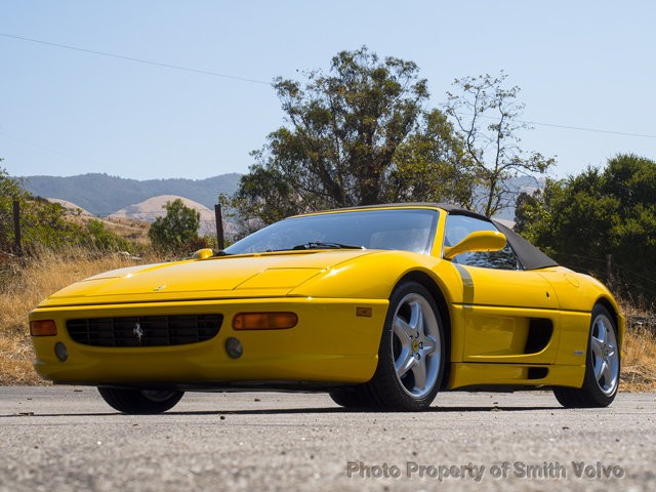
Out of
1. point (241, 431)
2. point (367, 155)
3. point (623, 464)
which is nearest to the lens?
point (623, 464)

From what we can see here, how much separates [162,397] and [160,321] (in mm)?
1518

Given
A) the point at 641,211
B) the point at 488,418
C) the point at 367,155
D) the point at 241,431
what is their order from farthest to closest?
1. the point at 367,155
2. the point at 641,211
3. the point at 488,418
4. the point at 241,431

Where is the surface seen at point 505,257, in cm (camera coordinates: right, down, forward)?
(125, 8, 667)

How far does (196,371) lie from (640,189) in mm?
33282

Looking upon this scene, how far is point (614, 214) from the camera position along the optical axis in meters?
34.2

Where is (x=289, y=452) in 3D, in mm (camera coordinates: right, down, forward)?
(-106, 568, 2604)

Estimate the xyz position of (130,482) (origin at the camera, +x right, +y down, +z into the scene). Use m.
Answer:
(-0.44, 0.53, 2.13)

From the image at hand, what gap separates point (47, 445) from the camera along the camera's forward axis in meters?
2.84

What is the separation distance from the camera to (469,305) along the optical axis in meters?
5.74

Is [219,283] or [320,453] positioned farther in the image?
[219,283]

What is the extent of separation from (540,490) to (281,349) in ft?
9.44

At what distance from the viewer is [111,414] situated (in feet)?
18.0

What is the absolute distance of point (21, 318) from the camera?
13.1m

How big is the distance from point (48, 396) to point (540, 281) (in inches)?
179

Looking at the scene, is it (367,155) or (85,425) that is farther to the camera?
(367,155)

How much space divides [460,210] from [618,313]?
1.86 m

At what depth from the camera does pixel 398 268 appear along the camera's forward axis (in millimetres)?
5242

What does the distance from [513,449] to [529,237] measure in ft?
108

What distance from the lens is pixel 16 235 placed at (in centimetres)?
1775

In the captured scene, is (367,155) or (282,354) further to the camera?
(367,155)

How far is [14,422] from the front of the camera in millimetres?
4227

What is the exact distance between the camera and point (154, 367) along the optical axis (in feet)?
16.9
